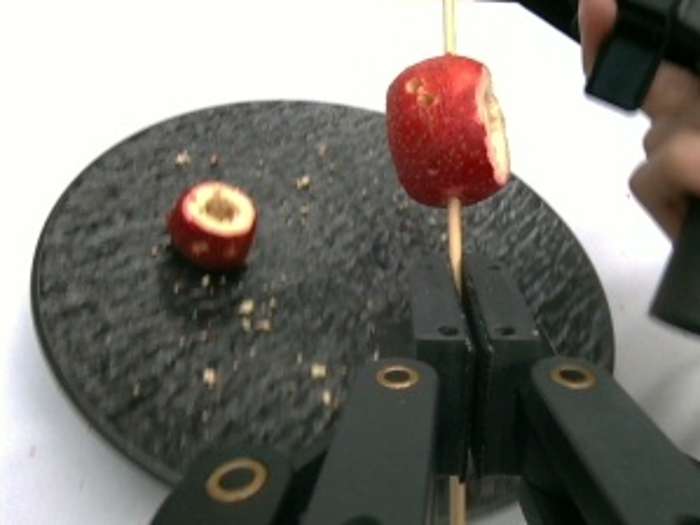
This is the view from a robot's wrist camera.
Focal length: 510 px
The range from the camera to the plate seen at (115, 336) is 15.6 centimetres.
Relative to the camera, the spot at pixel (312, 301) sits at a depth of 19.0 centimetres.
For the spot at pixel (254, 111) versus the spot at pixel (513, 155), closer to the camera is the spot at pixel (254, 111).
